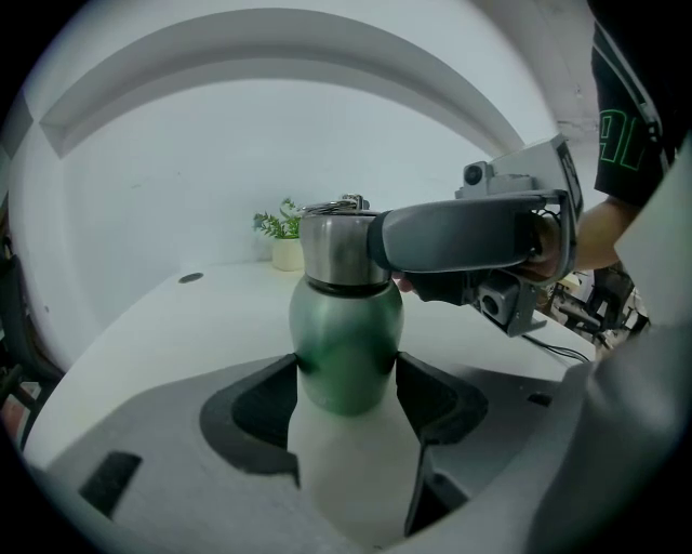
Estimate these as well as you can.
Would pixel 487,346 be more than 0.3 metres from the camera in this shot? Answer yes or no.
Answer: No.
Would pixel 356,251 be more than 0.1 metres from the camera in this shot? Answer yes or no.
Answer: No.
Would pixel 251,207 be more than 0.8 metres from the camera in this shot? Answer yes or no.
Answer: No.
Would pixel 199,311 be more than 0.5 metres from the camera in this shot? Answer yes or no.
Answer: No.
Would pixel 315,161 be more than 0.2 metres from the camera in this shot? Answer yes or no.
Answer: Yes.
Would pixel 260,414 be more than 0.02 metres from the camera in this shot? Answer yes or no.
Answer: Yes.
